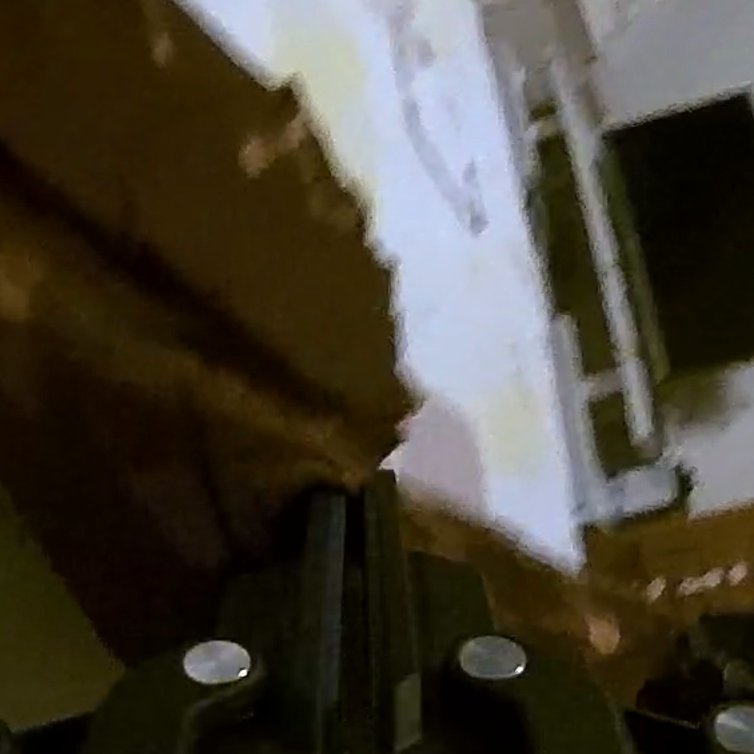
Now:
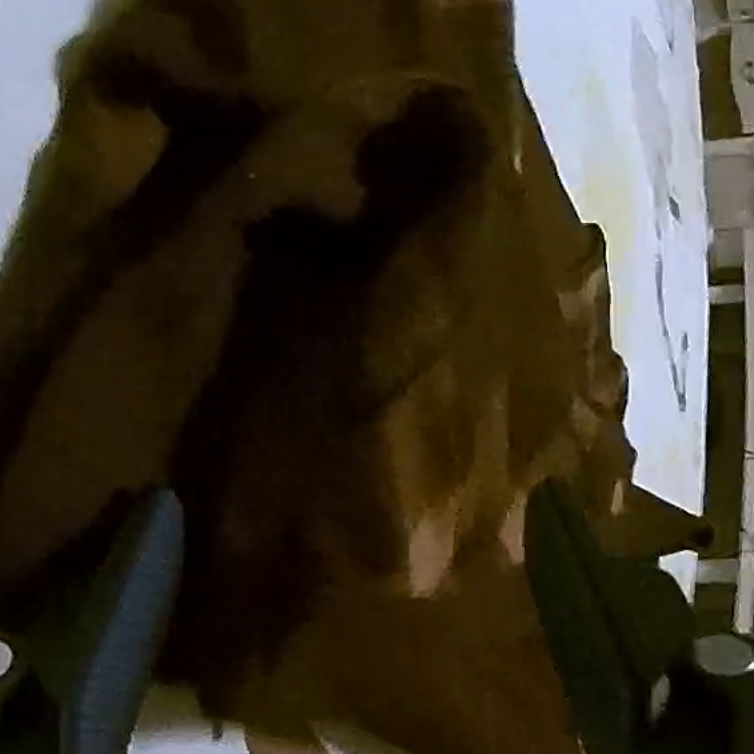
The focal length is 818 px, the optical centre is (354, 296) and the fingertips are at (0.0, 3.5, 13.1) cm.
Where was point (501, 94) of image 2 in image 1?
[136, 1]
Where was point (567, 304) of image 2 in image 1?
[254, 153]
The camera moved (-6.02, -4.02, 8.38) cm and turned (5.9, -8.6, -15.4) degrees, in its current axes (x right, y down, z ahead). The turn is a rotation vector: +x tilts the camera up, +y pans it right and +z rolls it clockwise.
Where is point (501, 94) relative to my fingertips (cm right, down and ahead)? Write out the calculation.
Same point in image 1: (136, 1)
Lens distortion: too large to triangulate
Depth by eye ≈ 25.5 cm
Right of the camera ≈ 4.7 cm
Down from the camera ≈ -6.5 cm
From the fingertips = (right, down, depth) − fingertips = (4.7, -6.5, 25.5) − (0.0, 3.5, 13.1) = (4.7, -10.0, 12.4) cm
If I closed now, would that point be between the fingertips? no
